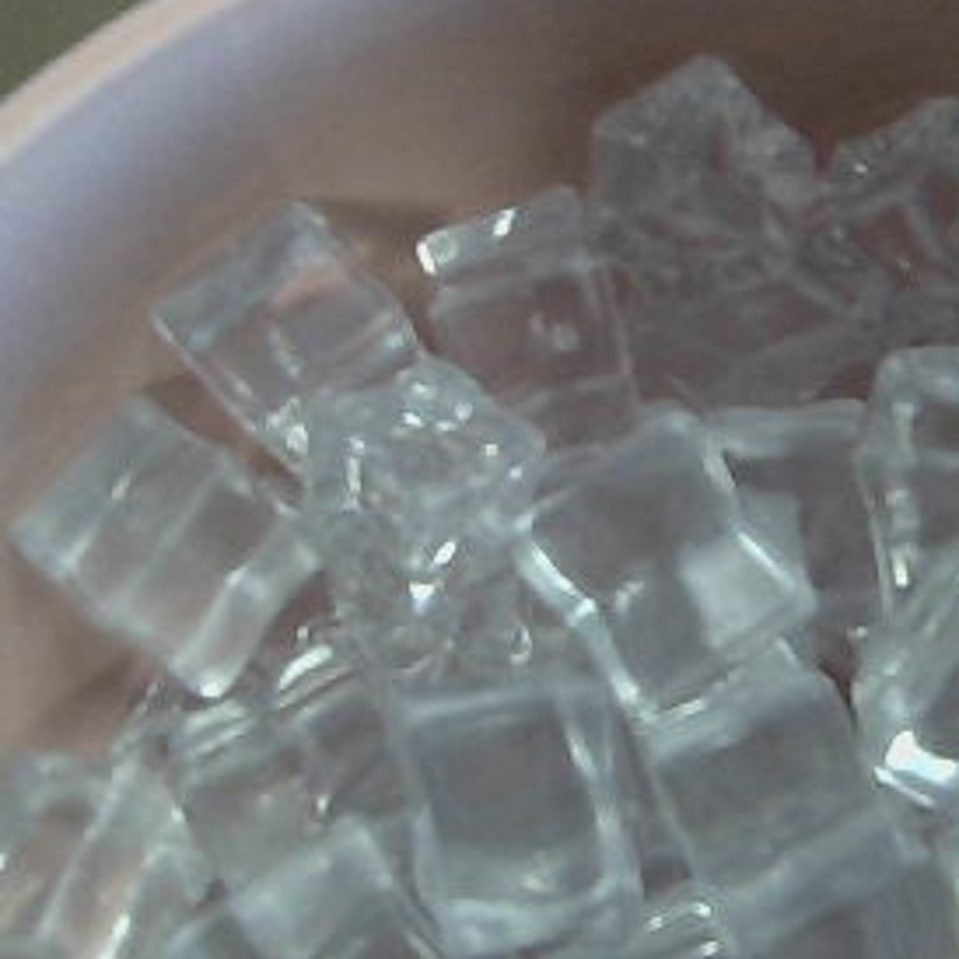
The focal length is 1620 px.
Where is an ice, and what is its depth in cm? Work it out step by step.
Pixel: (285, 323)
Edges: (217, 393), (358, 266)
Size in pixels = sqrt((358 - 217)**2 + (393 - 266)**2) = 190 px
Real size ~ 2.0 cm
Depth = focal length * real size / size in pixels = 1620 * 2.0 / 190 = 17.1 cm
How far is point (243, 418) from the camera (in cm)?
17.3
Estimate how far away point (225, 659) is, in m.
0.180
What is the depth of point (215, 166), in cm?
15.4
